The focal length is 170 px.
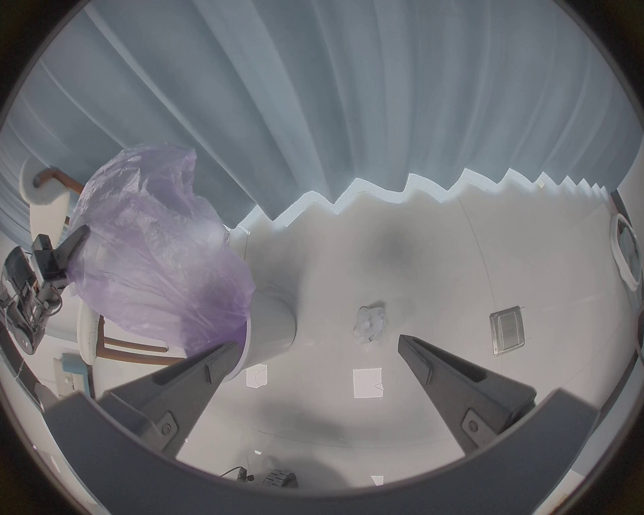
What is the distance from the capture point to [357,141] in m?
0.425

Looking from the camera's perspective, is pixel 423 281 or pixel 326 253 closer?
pixel 423 281

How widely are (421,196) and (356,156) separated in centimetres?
25.1

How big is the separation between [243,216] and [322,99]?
0.514m

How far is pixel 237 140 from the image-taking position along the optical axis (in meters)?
0.349

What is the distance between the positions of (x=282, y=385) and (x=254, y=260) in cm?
43.6

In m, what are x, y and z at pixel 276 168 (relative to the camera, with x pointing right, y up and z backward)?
(-0.134, 0.270, -0.478)

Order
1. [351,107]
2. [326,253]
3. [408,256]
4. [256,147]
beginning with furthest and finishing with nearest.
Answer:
[326,253] > [408,256] > [256,147] > [351,107]

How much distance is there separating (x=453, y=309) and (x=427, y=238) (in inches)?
8.36

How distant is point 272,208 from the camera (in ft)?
1.871

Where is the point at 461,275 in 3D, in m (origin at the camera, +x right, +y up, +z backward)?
(0.387, -0.047, -0.400)

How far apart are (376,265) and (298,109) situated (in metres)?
0.427

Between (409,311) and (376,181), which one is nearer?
(409,311)

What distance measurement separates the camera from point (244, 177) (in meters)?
0.428

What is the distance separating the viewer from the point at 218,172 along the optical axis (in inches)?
18.88

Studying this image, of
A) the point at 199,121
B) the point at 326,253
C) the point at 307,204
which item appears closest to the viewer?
the point at 199,121

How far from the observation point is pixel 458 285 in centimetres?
39.6

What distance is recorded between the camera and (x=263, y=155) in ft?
1.386

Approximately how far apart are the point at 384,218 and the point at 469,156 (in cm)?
33.2

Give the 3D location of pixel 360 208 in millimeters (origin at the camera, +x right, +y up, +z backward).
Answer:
(132, 170, -567)

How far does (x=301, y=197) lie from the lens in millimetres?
627

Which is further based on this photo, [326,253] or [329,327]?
[326,253]

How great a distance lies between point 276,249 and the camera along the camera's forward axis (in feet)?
2.002
